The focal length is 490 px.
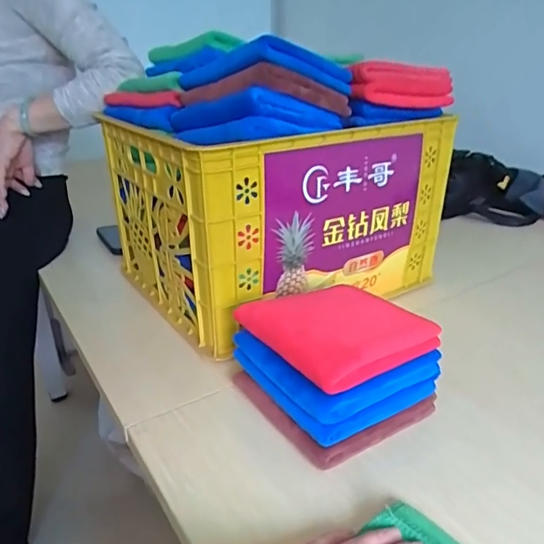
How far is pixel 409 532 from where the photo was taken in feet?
1.340

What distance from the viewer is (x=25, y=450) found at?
1431 mm

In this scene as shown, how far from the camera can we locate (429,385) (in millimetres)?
552

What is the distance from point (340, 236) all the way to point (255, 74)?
0.842 ft

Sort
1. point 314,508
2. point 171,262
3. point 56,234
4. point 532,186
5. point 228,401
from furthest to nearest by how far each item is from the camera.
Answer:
point 532,186 > point 56,234 > point 171,262 > point 228,401 > point 314,508

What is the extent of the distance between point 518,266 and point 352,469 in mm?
730

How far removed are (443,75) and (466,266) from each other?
0.384 m

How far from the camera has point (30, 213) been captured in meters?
1.099

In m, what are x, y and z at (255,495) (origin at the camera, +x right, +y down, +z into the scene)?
(-0.015, 0.210, 0.460)

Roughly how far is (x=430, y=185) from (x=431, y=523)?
1.844 feet

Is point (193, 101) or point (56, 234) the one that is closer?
point (193, 101)

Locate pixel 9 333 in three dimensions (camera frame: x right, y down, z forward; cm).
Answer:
(-71.4, 16.6, 133.0)

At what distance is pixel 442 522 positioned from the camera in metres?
0.440

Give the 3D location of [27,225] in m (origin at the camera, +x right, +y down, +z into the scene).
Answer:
(-0.555, -0.106, 1.112)

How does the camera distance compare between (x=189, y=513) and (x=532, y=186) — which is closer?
(x=189, y=513)

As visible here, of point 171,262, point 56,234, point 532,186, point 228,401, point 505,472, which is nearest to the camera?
point 505,472

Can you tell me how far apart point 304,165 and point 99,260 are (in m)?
0.603

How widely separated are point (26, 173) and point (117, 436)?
33.89 inches

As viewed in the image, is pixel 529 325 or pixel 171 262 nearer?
pixel 171 262

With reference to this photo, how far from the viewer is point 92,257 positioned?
107.4cm

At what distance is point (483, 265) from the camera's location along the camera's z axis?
1008 mm

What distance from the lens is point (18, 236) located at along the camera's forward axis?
3.706 ft

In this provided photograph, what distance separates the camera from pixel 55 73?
3.410 ft
